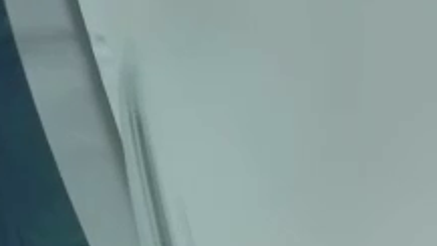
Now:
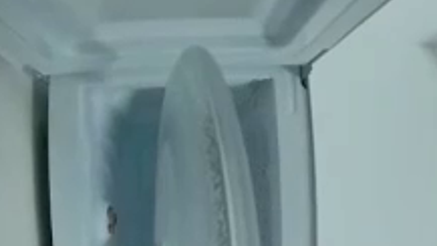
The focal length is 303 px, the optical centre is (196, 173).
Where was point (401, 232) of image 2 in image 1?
[357, 112]
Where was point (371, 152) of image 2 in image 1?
[299, 18]
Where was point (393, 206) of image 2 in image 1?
[341, 82]
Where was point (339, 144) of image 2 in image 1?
[254, 15]
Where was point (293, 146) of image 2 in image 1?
out of view
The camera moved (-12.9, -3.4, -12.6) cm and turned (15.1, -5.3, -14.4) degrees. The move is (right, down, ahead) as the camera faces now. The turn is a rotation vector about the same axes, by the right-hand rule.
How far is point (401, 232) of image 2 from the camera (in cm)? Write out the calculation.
In image 1: (357, 112)
Lens distortion: too large to triangulate
Depth by eye ≈ 65.0 cm
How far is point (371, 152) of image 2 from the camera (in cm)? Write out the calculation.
In image 1: (299, 18)
Lens distortion: too large to triangulate
Depth by eye ≈ 65.6 cm
